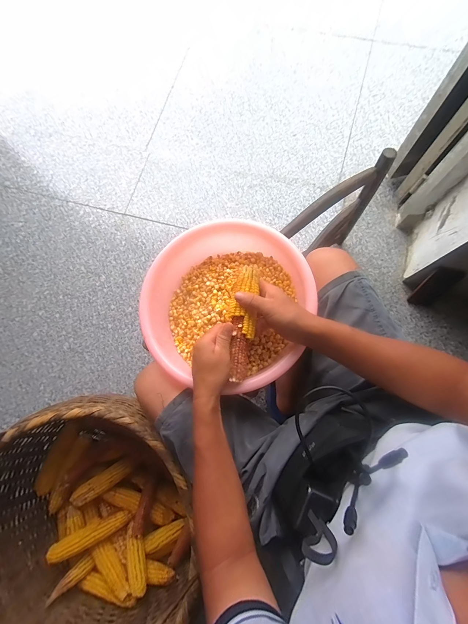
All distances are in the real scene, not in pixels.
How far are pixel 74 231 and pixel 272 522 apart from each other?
3.697 ft

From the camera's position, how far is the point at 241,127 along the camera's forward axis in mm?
1123

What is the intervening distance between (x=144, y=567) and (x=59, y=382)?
60.9cm

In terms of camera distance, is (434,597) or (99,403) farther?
(99,403)

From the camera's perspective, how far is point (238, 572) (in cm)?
33.1

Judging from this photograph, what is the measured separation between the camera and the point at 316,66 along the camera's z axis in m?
1.15

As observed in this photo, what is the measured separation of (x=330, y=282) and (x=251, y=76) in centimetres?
112.5

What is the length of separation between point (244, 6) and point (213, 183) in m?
0.86

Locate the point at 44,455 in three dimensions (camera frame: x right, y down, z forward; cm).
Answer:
(-52.0, 39.2, 76.2)

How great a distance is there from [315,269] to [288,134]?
0.83 meters

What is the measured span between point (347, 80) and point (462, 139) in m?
0.67

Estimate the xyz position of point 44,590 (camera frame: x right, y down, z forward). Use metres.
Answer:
(-0.449, 0.661, 0.659)

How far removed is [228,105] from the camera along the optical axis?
3.768 ft

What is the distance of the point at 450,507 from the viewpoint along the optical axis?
24.2 centimetres

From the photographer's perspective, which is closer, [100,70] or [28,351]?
[28,351]

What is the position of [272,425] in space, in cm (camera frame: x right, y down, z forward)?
(7.9, 23.3, 57.2)

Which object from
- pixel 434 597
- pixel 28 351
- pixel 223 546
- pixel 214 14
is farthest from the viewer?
pixel 214 14

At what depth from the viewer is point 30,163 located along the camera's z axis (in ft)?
3.75

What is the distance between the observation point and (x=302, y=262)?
499 millimetres

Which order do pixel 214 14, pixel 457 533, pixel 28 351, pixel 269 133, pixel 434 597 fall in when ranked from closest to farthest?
pixel 434 597 < pixel 457 533 < pixel 28 351 < pixel 269 133 < pixel 214 14

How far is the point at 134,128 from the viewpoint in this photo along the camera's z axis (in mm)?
1154

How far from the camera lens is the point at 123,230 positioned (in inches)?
41.50

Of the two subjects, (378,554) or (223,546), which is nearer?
(378,554)
